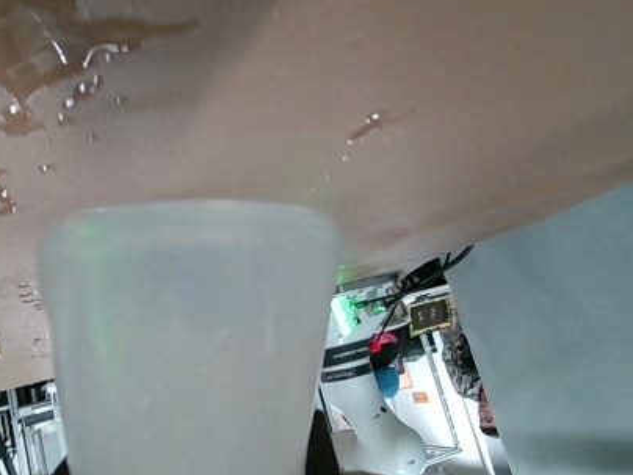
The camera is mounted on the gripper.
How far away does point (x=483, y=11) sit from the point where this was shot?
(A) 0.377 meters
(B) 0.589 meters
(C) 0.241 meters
(C)
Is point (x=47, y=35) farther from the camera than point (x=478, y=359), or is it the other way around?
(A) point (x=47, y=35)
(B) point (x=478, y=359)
(B)
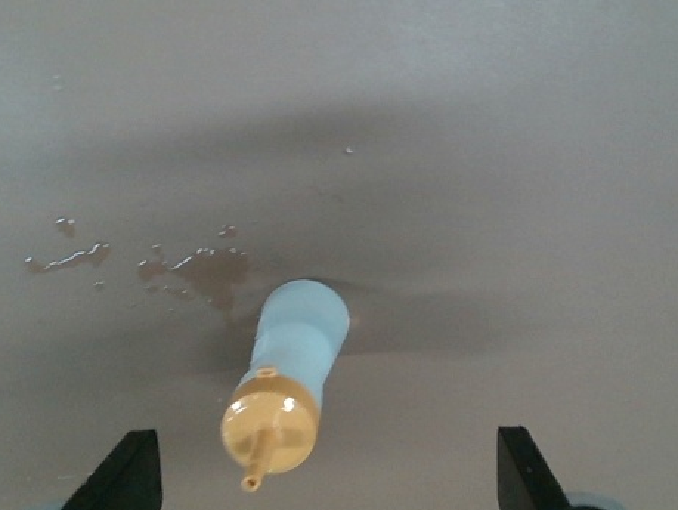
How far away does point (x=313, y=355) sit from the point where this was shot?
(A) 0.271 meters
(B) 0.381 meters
(B)
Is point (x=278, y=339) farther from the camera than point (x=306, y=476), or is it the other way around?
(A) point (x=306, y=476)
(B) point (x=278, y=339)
(A)
